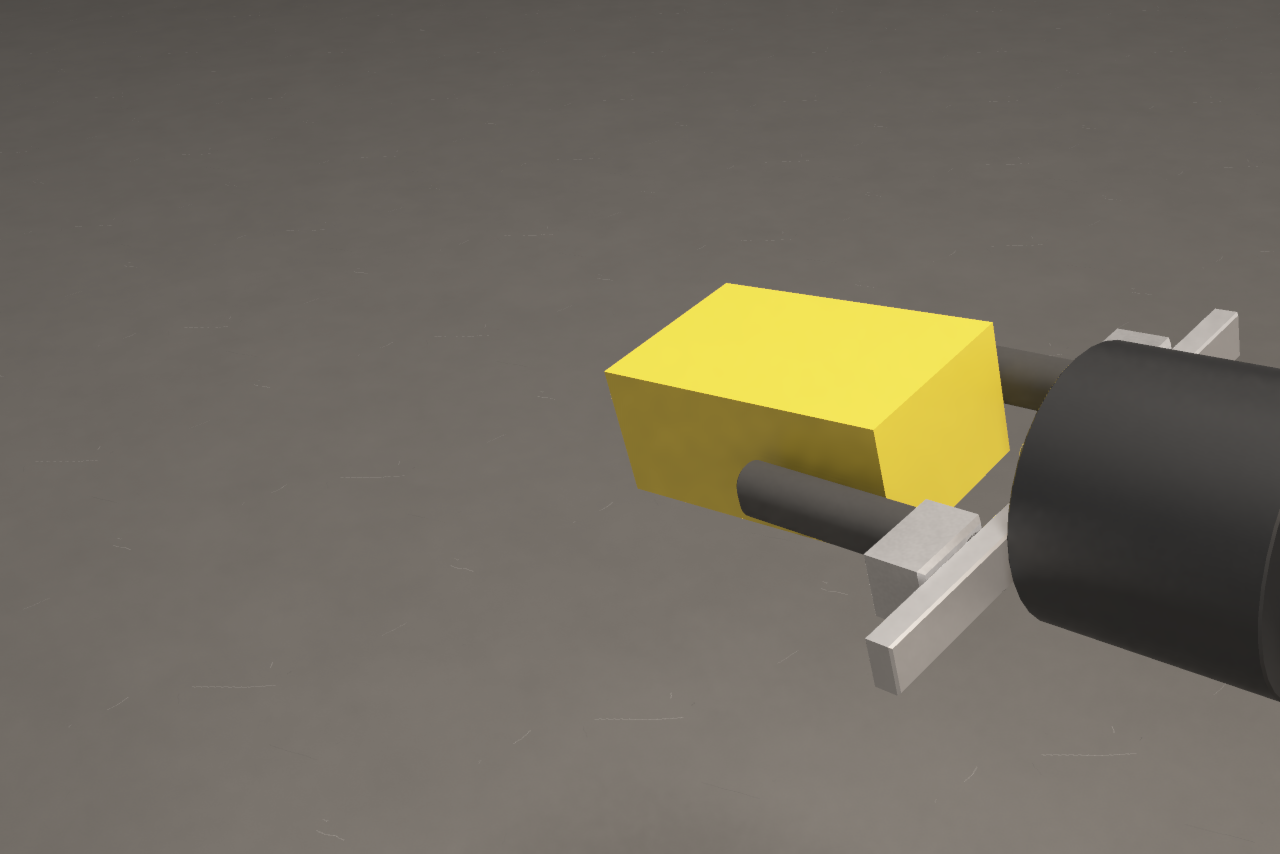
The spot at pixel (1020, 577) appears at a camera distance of 27.3 cm.
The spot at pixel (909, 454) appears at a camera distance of 30.5 cm.
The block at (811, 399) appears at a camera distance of 31.0 cm.
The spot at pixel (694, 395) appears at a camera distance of 32.6 cm.
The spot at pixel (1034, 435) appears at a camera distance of 26.7 cm.
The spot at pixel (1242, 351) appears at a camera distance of 96.2 cm.
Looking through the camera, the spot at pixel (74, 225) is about 128.2 cm away.
